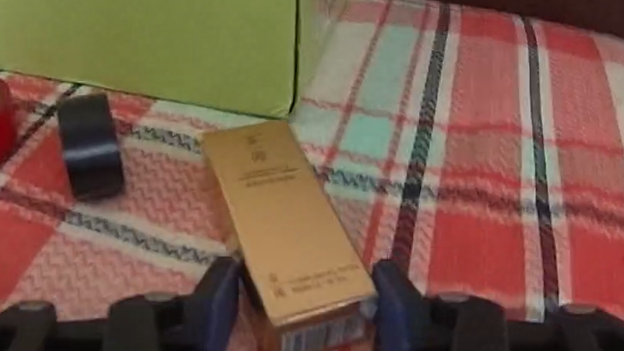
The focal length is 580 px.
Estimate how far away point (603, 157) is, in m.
0.223
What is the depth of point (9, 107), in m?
0.211
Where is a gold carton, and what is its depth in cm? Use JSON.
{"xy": [290, 242], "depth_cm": 15.6}
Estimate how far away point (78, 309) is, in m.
0.157
